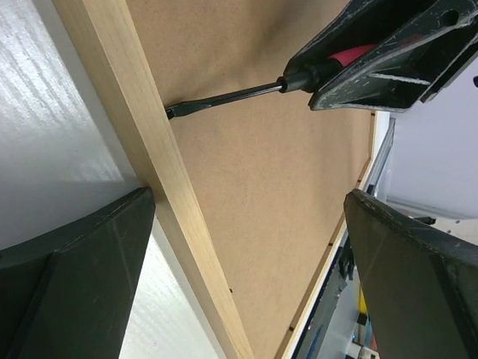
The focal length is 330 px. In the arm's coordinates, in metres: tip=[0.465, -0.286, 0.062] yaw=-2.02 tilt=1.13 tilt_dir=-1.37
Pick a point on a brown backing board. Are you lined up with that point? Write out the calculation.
Brown backing board: at (222, 17)
Where the gripper would land, going straight down: (185, 182)
Error right in the image: about 0.029 m
Error up in the image: about 0.080 m
Image right, in the arm's axes = (cos(yaw), sin(yaw)) = (cos(-2.02), sin(-2.02)) = (-0.434, -0.901)
Image up, in the arm's axes = (-sin(yaw), cos(yaw)) = (0.901, -0.434)
Move = error right * image right + error up * image up = 0.029 * (-0.434, -0.901) + 0.080 * (0.901, -0.434) = (0.059, -0.061) m
New position = tip + move = (0.465, -0.286) + (0.059, -0.061) = (0.524, -0.347) m
Length of the move = sqrt(0.059^2 + (-0.061)^2) = 0.085 m
Lined up (within 0.02 m)? 0.085 >= 0.02, so no
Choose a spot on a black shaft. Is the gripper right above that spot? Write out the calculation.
Black shaft: at (181, 109)
Where the gripper would land, going straight down: (185, 182)
Error right in the image: about -0.006 m
Error up in the image: about 0.038 m
Image right, in the arm's axes = (cos(yaw), sin(yaw)) = (cos(-2.02), sin(-2.02)) = (-0.434, -0.901)
Image up, in the arm's axes = (-sin(yaw), cos(yaw)) = (0.901, -0.434)
Move = error right * image right + error up * image up = -0.006 * (-0.434, -0.901) + 0.038 * (0.901, -0.434) = (0.037, -0.011) m
New position = tip + move = (0.465, -0.286) + (0.037, -0.011) = (0.502, -0.297) m
Length of the move = sqrt(0.037^2 + (-0.011)^2) = 0.039 m
Lined up (within 0.02 m)? 0.039 >= 0.02, so no
